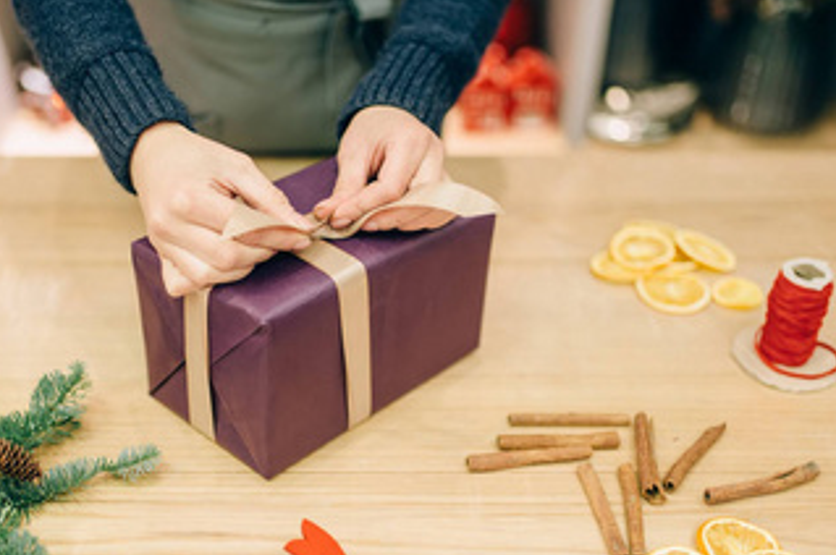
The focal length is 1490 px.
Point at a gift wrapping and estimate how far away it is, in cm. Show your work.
Pixel: (307, 333)
Opposite edges: (150, 391), (486, 270)
Size in the image = sqrt((486 - 150)^2 + (391 - 270)^2) = 357 px
Real size: about 21.2 cm
Depth = focal length * real size / size in the image = 1490 * 21.2 / 357 = 88.5 cm
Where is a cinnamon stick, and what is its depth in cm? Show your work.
Pixel: (525, 459)
Opposite edges: (467, 464), (590, 451)
Size in the image = sqrt((590 - 467)^2 + (464 - 451)^2) = 124 px
Real size: about 7.4 cm
Depth = focal length * real size / size in the image = 1490 * 7.4 / 124 = 88.9 cm
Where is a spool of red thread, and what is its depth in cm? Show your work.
Pixel: (792, 331)
Opposite edges: (779, 388), (808, 260)
Size in the image = sqrt((808 - 779)^2 + (388 - 260)^2) = 131 px
Real size: about 8.4 cm
Depth = focal length * real size / size in the image = 1490 * 8.4 / 131 = 95.5 cm
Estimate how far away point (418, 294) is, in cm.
92.0
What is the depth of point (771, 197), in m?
1.154
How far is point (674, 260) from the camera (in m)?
1.082
